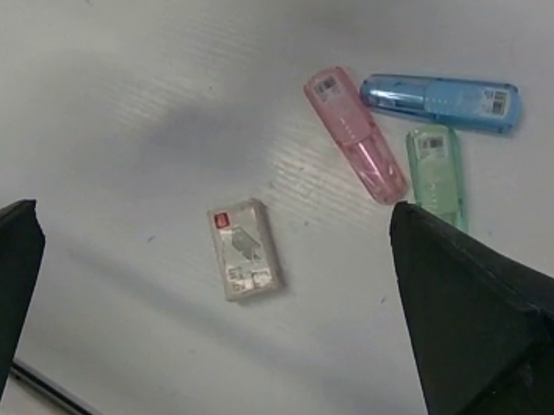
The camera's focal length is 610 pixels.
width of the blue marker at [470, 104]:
2.5 centimetres.
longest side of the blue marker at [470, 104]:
8.5 centimetres.
